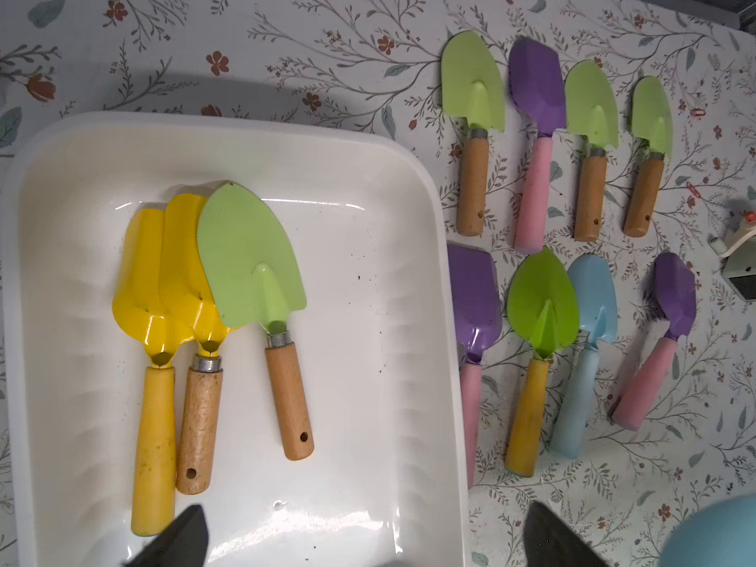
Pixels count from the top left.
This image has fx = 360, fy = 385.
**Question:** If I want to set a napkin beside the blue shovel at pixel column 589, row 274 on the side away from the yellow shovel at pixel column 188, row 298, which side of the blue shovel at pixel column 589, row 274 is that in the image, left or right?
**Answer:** right

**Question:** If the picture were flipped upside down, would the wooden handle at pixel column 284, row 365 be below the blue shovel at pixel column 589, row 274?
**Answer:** no

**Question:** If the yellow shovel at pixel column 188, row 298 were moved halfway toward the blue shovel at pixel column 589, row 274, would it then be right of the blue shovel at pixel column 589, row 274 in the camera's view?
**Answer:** no

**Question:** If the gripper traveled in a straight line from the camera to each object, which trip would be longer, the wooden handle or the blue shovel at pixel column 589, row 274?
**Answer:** the blue shovel

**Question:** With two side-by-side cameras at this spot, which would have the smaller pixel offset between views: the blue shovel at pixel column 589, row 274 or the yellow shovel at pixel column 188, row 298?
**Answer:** the blue shovel

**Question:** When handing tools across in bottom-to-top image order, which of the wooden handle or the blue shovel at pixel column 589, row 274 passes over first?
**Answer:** the wooden handle

